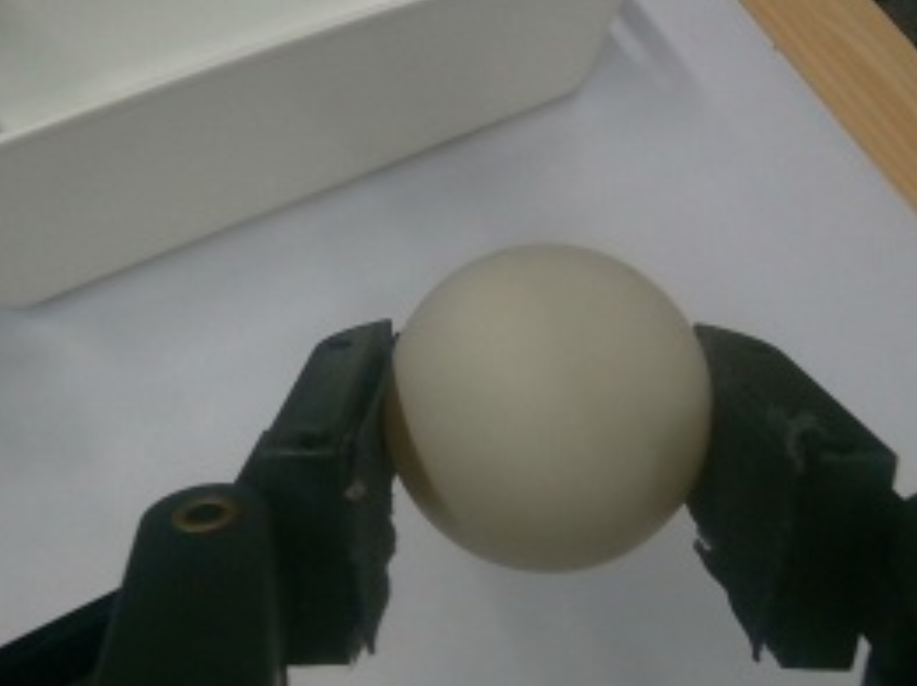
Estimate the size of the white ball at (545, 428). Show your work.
Actual span: about 3.8 cm
Opposite edges: (527, 568), (570, 249)
Span in pixels = sqrt((570 - 527)^2 + (568 - 249)^2) = 322 px
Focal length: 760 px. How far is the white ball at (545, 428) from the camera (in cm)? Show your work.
Distance from the camera = focal length * actual span / span in pixels = 760 * 3.8 / 322 = 9.0 cm
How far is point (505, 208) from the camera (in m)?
0.321
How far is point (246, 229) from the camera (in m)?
0.302
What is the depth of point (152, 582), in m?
0.061
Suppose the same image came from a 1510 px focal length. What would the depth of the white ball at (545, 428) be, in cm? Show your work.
Distance from the camera = focal length * actual span / span in pixels = 1510 * 3.8 / 322 = 17.8 cm
